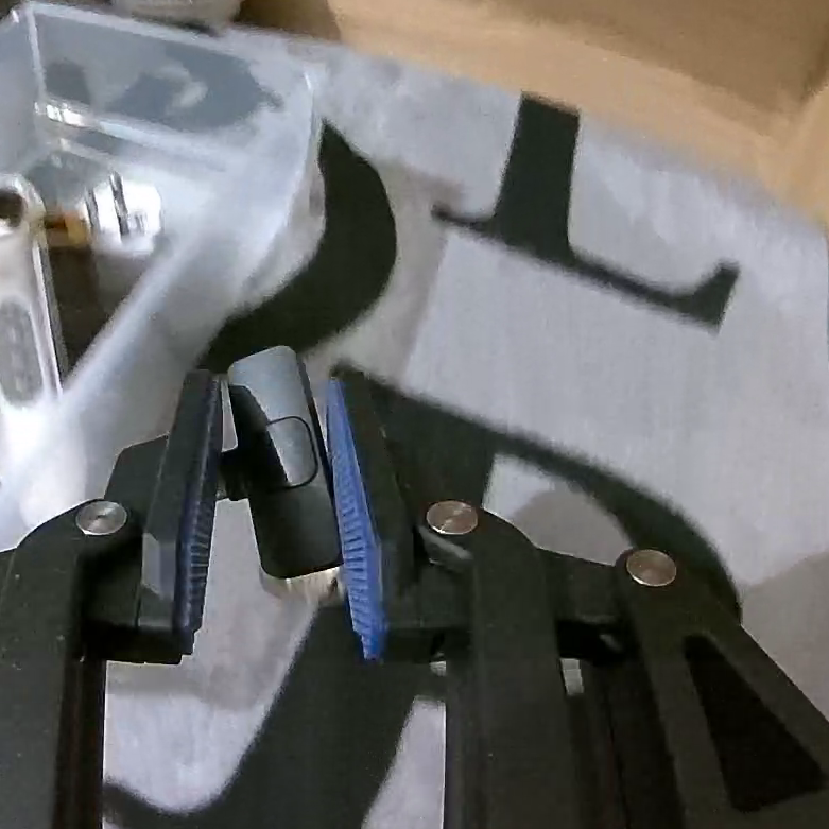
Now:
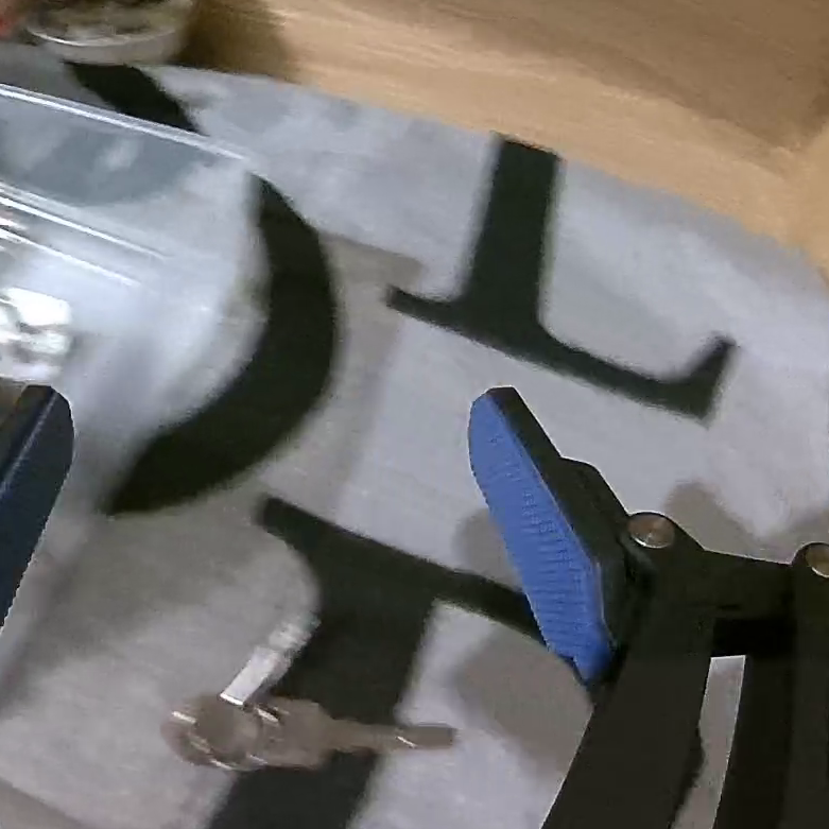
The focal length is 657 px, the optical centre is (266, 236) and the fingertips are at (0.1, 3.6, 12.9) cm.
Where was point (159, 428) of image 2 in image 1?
[239, 305]
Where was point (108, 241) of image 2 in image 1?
[187, 158]
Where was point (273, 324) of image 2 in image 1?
[329, 231]
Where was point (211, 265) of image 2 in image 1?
[281, 175]
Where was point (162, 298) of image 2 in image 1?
[238, 202]
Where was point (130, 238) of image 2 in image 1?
[206, 156]
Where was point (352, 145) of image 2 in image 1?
[397, 95]
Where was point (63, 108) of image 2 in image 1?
[154, 37]
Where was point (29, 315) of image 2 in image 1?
[126, 200]
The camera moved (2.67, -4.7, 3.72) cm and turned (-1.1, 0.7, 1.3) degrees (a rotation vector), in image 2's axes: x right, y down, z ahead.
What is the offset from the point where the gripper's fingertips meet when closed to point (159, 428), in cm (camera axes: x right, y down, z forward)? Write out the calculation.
Match in image 1: (239, 305)
Lens distortion: small
Without the rotation = (239, 305) rotated by (1.1, -0.7, -1.3) degrees = (232, 293)
Disparity in y = 293 − 428 = -135 px
Pixels from centre = 293 − 236 = 57 px
Depth = (focal length × move down − pixels from centre × move ahead) / disparity = (657 × (-4.7) − 57 × 3.72) / (-135) = (-3087.9 − 212.04) / (-135) = -3299.94 / (-135) = 24.4 cm
Right of the camera ≈ -4.1 cm
Down from the camera ≈ 7.4 cm
From the fingertips = (right, down, depth) − fingertips = (-4.1, 7.4, 24.4) − (0.1, 3.6, 12.9) = (-4.2, 3.8, 11.5) cm
Is that point where the fingertips would close? no
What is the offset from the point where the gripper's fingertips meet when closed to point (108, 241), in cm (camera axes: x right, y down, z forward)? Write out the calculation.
Match in image 1: (187, 158)
Lens distortion: small
Without the rotation = (187, 158) rotated by (1.1, -0.7, -1.3) degrees = (177, 147)
Disparity in y = 147 − 241 = -94 px
Pixels from centre = 147 − 236 = -89 px
Depth = (focal length × move down − pixels from centre × move ahead) / disparity = (657 × (-4.7) − (-89) × 3.72) / (-94) = (-3087.9 − (-331.08)) / (-94) = -2756.82 / (-94) = 29.3 cm
Right of the camera = (x − centre x) × depth / focal length = (108 − 266) × 29.3 / 657 = -7.0 cm
Down from the camera = (y − centre y) × depth / focal length = (241 − 236) × 29.3 / 657 = 0.2 cm
From the fingertips = (right, down, depth) − fingertips = (-7.0, 0.2, 29.3) − (0.1, 3.6, 12.9) = (-7.1, -3.4, 16.4) cm
Is that point where the fingertips would close? no
